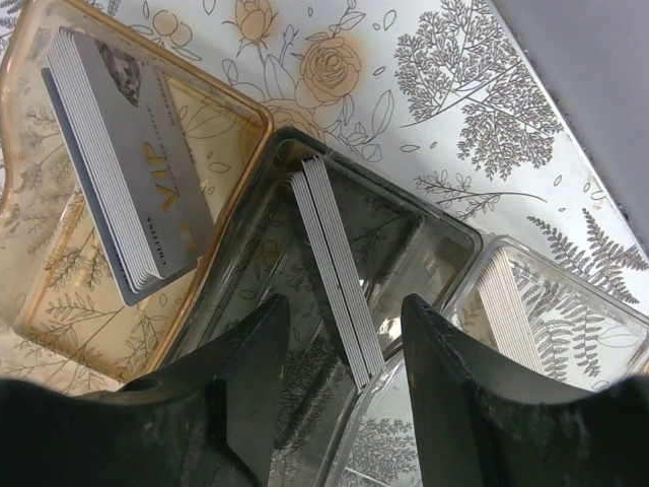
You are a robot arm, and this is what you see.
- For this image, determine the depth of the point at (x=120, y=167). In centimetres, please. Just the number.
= 15.1
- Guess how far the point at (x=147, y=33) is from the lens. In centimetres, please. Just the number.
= 19.5
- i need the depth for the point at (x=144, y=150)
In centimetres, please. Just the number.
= 16.5
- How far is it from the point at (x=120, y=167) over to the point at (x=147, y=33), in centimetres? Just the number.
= 8.0
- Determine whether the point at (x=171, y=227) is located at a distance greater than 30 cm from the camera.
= no
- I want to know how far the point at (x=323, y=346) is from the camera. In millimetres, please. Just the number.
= 225
